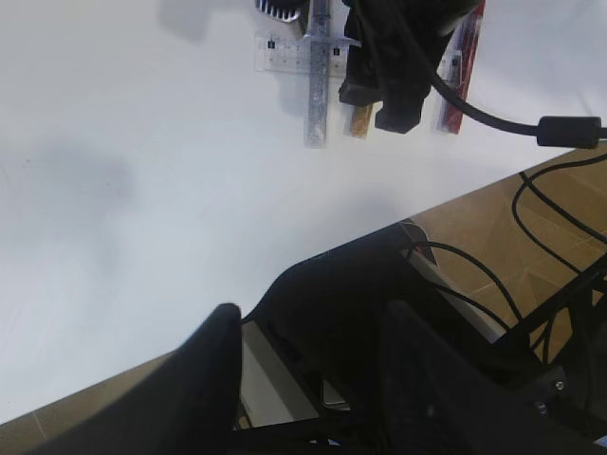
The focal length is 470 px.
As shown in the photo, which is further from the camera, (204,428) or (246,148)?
(246,148)

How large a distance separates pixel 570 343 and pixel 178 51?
45.1cm

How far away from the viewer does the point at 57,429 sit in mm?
972

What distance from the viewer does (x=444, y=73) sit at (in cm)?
39.0

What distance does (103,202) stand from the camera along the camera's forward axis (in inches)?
12.98

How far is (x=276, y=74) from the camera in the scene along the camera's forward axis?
35.5 centimetres

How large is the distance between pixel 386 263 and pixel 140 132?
0.496 metres

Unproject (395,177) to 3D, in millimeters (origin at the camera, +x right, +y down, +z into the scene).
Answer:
(75, -29, 382)

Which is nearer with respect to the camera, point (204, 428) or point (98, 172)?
point (204, 428)

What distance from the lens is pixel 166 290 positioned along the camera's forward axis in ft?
1.123

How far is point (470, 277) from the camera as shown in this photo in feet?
4.102

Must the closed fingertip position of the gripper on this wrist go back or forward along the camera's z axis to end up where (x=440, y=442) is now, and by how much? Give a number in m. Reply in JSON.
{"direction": "back", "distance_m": 0.044}

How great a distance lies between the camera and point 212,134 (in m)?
0.345

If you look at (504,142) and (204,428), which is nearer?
(204,428)

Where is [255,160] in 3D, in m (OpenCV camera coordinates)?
(-0.037, -0.040, 0.354)

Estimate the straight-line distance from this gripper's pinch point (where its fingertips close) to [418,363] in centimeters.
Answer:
3.7

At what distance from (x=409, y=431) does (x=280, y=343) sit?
0.724 metres

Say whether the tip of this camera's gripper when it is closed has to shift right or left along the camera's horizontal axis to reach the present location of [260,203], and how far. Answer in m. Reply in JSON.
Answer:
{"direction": "left", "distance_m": 0.036}

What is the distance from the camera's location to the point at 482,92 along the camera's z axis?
1.309 ft

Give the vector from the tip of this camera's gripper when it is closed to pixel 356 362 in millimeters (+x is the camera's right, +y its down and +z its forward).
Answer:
(65, 162, 484)

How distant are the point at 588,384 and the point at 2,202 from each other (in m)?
0.478

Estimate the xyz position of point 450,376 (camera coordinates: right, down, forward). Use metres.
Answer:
(0.026, 0.029, 0.083)

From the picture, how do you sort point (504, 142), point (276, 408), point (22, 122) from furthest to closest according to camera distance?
point (276, 408) → point (504, 142) → point (22, 122)

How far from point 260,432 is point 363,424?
3.51 inches

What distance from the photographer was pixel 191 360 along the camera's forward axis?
0.088 meters

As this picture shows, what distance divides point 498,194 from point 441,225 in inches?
7.28

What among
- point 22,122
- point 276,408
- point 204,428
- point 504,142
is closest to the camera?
point 204,428
